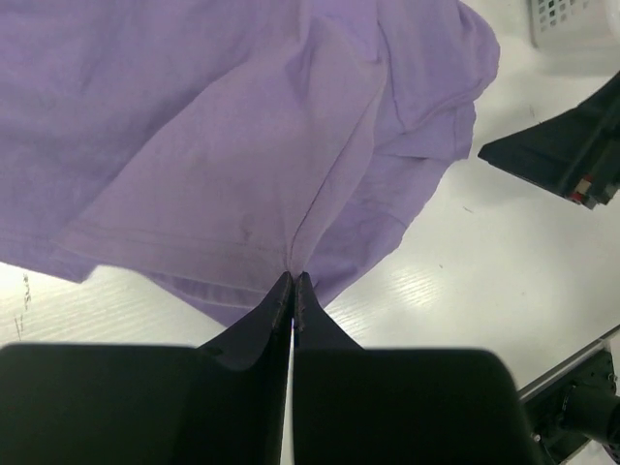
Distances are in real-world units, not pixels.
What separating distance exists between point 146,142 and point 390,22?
24.1 cm

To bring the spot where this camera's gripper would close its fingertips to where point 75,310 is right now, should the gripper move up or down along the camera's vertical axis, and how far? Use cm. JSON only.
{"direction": "down", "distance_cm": 3.7}

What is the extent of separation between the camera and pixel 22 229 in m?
0.257

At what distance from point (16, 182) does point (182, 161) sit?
4.33 inches

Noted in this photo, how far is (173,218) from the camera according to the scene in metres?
0.274

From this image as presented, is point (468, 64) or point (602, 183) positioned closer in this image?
point (602, 183)

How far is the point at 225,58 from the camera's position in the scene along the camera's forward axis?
0.992 ft

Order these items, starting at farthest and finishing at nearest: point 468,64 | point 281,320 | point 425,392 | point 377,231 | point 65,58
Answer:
point 468,64 > point 377,231 > point 65,58 > point 281,320 > point 425,392

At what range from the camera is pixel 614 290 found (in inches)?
21.88

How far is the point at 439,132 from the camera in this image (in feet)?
1.259

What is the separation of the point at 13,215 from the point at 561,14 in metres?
0.553

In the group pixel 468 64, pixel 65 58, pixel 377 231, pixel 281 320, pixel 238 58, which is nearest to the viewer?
pixel 281 320

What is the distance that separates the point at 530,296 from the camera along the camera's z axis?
47.9 centimetres

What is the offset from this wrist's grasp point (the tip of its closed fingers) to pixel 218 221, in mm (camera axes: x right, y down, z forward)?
(-60, -27, 126)

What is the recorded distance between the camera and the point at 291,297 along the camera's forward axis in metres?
0.119

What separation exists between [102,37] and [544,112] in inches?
19.41

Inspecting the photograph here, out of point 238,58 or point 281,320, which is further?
point 238,58

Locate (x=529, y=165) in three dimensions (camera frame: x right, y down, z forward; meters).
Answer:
(0.181, -0.059, 0.312)

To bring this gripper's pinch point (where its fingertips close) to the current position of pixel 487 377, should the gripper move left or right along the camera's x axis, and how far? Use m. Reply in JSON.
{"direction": "right", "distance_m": 0.021}

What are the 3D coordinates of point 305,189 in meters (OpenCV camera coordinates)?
(-0.003, -0.034, 0.279)

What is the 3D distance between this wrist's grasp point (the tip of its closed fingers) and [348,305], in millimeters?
228

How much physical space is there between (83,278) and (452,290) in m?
0.358

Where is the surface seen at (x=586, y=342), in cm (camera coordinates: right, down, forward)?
(39.2, 15.1, 53.3)

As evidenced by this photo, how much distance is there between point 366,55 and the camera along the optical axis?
33.4cm

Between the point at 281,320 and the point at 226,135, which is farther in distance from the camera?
the point at 226,135

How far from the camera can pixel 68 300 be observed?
0.887 ft

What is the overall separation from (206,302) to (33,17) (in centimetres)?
23.0
